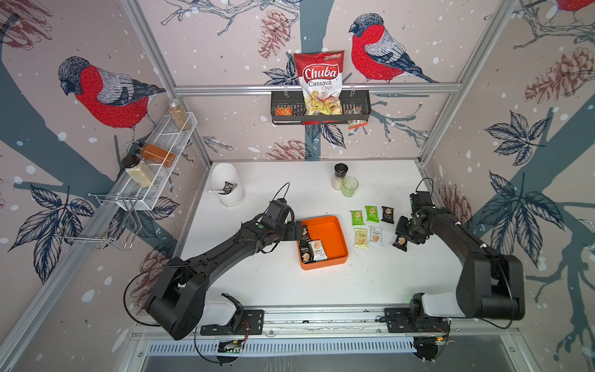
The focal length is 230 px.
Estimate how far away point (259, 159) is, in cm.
126.5
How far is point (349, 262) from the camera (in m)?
0.881
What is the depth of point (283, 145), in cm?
121.6
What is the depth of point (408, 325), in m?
0.735
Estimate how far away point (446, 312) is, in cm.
54.9
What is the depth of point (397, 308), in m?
0.766
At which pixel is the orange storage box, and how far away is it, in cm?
(321, 242), 90.2 cm
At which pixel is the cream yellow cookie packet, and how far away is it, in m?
(361, 241), 0.914 m
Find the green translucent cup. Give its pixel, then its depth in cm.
(349, 184), 107.2 cm
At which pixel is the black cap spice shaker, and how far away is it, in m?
(340, 169), 1.031 m
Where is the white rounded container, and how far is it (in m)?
(224, 177), 1.028 m
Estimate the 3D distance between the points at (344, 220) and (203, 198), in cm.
66.6
